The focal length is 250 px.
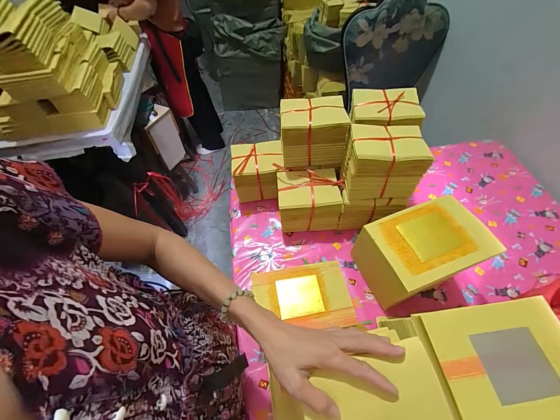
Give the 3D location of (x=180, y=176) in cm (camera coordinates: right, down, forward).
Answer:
(-67.3, -22.9, 167.6)

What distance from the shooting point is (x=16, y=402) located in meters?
0.139

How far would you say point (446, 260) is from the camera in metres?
0.496

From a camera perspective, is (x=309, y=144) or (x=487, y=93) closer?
(x=309, y=144)

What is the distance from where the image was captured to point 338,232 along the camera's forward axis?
73.5cm

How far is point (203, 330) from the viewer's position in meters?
0.411

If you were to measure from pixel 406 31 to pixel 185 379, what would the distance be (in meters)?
1.348

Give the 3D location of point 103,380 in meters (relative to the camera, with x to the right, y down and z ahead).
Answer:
(-0.133, 0.128, 0.186)

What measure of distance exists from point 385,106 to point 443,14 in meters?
0.722

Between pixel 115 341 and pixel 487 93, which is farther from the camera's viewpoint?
pixel 487 93

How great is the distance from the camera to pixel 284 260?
691 mm

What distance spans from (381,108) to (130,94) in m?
1.389

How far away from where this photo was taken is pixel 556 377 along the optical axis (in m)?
0.370

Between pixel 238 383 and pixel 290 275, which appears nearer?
pixel 238 383

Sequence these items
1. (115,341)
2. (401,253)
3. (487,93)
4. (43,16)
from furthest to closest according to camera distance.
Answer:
(487,93) → (43,16) → (401,253) → (115,341)

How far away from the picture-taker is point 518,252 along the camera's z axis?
2.202ft

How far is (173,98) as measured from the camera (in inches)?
66.02

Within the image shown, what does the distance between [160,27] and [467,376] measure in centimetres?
177.9

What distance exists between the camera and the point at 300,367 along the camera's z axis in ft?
0.911

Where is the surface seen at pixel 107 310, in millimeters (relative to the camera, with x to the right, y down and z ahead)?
(-150, 88, 216)

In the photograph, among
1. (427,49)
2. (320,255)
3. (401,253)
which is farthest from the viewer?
(427,49)

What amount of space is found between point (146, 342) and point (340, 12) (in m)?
1.462

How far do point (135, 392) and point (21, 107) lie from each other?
1050 millimetres
